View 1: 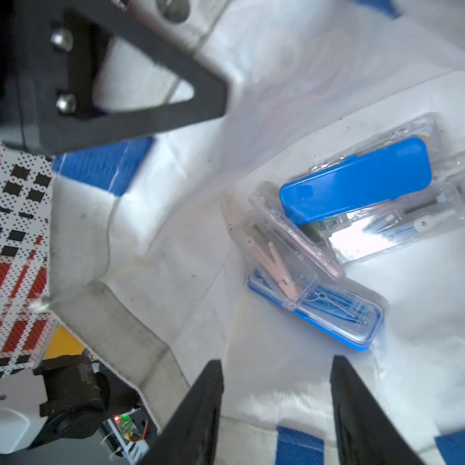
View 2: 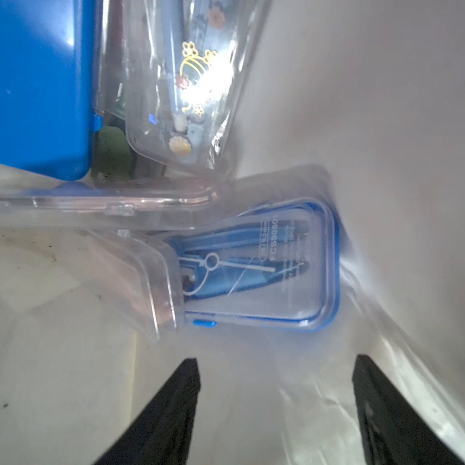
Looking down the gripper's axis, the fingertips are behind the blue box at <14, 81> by 7.0 cm.
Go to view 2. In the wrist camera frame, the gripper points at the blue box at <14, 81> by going up.
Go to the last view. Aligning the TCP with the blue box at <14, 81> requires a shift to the left.
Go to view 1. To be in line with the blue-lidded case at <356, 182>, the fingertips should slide 9.0 cm to the right.
